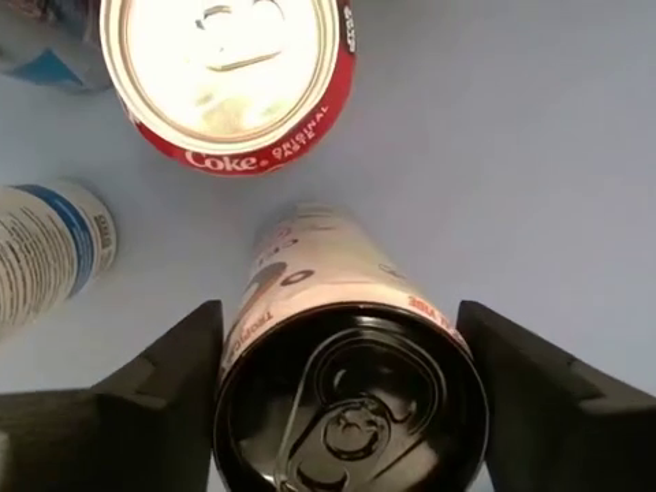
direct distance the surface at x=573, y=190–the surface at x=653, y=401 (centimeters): 18.1
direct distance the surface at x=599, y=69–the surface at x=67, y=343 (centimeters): 29.9
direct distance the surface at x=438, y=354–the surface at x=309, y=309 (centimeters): 2.4
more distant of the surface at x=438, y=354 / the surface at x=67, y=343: surface at x=67, y=343
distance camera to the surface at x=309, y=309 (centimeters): 7.5
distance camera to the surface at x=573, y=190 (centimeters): 22.2
